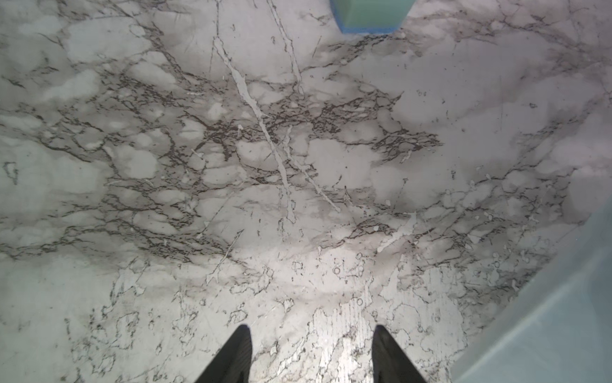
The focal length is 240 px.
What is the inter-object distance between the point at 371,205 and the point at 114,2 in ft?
0.84

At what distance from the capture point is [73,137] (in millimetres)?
180

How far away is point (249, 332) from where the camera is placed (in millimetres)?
88

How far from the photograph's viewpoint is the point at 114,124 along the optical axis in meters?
0.18

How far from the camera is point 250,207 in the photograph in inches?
7.45

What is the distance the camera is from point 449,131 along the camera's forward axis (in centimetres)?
22.3

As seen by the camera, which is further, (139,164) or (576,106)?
(576,106)

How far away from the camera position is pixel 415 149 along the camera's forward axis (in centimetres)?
21.5

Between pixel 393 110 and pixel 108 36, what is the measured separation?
0.784 feet

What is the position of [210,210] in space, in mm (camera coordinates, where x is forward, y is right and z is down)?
(185, -74, 15)

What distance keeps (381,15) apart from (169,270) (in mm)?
256

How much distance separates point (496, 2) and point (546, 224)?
0.21m

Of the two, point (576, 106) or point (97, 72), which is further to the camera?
point (576, 106)

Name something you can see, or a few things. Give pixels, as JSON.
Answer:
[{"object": "box", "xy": [564, 335]}]

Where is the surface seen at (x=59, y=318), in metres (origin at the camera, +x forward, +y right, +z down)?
(0.162, -0.171, 0.082)

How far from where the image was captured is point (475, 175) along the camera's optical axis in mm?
220

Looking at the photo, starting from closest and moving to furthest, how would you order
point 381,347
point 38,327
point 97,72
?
point 381,347
point 38,327
point 97,72

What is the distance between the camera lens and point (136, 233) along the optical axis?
0.18m
